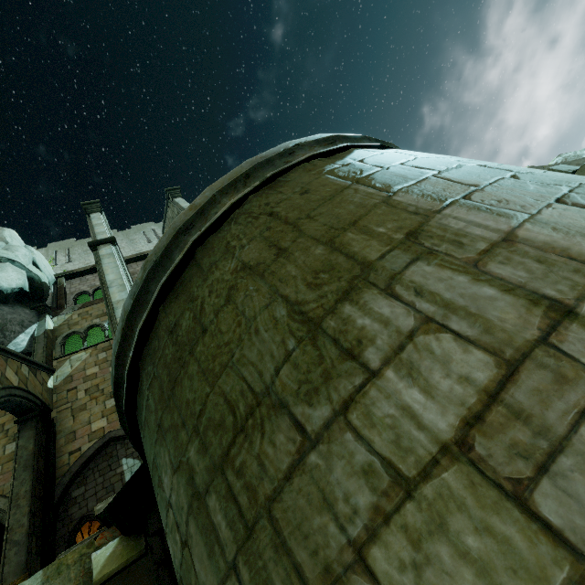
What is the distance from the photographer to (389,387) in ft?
4.04

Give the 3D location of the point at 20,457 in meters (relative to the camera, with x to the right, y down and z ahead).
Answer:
(-8.32, 5.05, 8.95)

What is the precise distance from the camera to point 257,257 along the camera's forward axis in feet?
6.99

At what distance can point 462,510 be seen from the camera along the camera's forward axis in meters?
0.93

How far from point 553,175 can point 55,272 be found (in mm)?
28768

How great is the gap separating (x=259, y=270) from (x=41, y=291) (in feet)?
67.6

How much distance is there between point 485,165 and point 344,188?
1125mm

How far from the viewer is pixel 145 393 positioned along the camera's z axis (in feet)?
8.65

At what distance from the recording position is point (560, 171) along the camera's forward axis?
7.17 m

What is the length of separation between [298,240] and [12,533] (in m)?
11.0

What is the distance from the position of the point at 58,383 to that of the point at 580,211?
1650 cm

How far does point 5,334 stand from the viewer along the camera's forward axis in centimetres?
1325

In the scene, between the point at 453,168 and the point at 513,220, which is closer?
the point at 513,220

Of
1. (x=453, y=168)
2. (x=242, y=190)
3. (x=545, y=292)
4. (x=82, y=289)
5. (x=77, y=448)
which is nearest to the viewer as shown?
(x=545, y=292)

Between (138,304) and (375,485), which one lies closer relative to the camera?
(375,485)

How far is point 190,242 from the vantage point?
259 centimetres

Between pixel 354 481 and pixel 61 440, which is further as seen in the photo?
pixel 61 440

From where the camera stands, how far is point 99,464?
9.74m

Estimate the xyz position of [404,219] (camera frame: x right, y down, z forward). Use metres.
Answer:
(0.68, -0.44, 1.78)

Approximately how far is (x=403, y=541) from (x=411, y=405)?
0.44 meters

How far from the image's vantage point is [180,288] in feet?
8.46

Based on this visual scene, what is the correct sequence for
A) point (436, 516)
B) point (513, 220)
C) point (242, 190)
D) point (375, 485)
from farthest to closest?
point (242, 190), point (513, 220), point (375, 485), point (436, 516)

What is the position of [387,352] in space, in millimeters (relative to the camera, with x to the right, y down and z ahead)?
(422, 267, 1305)
